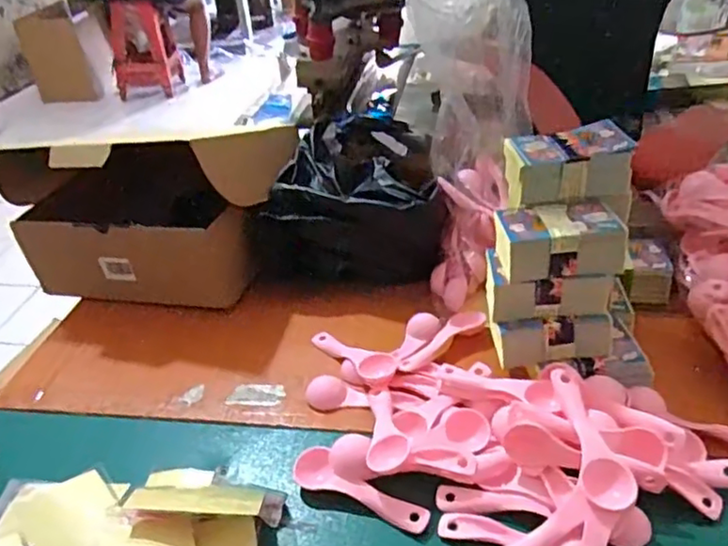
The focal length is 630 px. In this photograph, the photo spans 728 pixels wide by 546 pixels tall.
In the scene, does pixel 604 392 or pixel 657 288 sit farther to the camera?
pixel 657 288

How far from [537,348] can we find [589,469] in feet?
0.374

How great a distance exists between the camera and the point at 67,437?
0.545 meters

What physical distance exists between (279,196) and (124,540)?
1.225 ft

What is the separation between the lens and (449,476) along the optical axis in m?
0.475

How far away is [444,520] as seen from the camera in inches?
18.23

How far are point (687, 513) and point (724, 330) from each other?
0.167m

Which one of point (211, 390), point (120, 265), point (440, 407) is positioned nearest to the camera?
point (440, 407)

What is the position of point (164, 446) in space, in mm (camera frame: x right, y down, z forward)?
(-172, 150, 541)

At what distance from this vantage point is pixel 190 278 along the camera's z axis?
70.0cm

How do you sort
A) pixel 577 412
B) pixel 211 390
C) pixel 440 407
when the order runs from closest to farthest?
pixel 577 412 → pixel 440 407 → pixel 211 390

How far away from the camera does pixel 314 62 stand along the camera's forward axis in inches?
32.55

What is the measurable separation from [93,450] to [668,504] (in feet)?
1.506

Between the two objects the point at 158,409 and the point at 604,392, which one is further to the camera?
the point at 158,409

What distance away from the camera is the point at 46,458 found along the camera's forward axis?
534mm

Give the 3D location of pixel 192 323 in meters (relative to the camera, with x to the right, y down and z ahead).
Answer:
(-0.187, 0.055, 0.685)

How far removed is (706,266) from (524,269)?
227 millimetres

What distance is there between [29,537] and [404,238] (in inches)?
16.88

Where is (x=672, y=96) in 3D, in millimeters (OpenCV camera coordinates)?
(571, -327, 1164)

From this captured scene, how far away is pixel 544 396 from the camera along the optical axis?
0.497 meters

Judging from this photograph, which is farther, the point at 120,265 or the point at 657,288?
the point at 120,265

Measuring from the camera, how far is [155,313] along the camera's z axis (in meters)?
0.707

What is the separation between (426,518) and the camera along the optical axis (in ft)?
1.523
